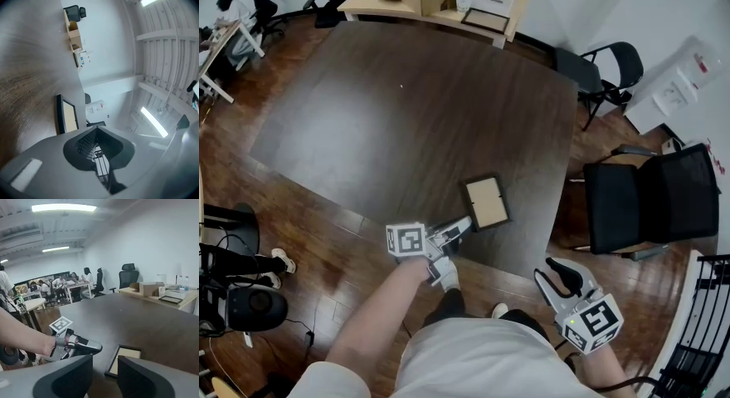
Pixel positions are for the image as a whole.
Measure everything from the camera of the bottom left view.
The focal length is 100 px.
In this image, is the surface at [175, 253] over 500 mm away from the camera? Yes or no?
yes

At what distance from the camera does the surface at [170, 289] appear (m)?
roughly 0.901 m

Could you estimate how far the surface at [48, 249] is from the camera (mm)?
roughly 3489 mm

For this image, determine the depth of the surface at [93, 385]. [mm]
roughly 221 mm

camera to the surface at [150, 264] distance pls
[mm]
roughly 1676 mm

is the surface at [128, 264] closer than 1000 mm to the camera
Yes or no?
no

